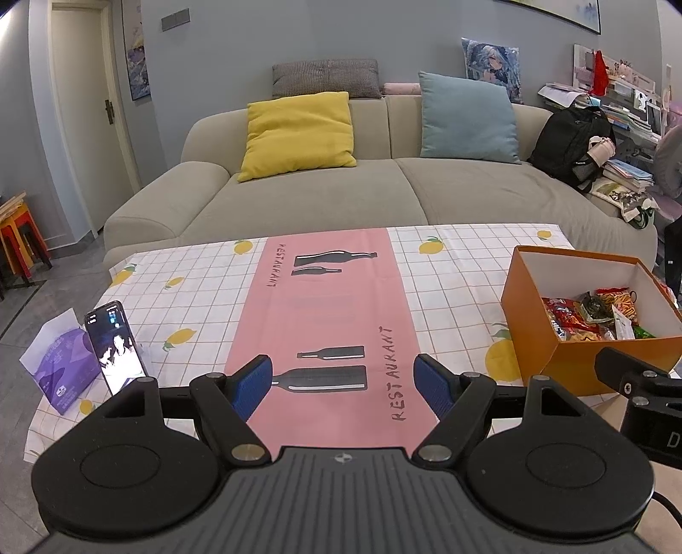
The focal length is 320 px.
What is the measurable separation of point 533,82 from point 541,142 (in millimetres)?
548

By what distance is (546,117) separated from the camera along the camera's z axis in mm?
1194

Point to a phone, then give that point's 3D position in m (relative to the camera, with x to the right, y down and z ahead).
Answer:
(116, 346), at (-0.323, 0.089, 0.365)

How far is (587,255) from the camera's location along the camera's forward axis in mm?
425

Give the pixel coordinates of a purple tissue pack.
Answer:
(60, 370)

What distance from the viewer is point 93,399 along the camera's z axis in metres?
0.38

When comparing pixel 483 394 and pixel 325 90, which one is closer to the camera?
pixel 483 394

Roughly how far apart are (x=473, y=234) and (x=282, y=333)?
19.82 inches

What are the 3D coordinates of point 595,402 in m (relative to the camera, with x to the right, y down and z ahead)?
(0.362, 0.170, 0.324)

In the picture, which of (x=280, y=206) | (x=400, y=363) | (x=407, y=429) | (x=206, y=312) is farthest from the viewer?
(x=280, y=206)

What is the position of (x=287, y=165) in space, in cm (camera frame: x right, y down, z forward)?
(-19.9, -43.2, 109.4)

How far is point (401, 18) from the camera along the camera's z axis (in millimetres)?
1104

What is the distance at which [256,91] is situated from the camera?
4.336 ft

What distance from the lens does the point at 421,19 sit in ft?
3.60

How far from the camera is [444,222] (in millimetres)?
800

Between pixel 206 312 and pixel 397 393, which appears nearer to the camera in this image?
pixel 397 393

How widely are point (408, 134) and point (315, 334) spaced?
111.6 centimetres

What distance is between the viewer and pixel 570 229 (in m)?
0.79

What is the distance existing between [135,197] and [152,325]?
2.232 ft
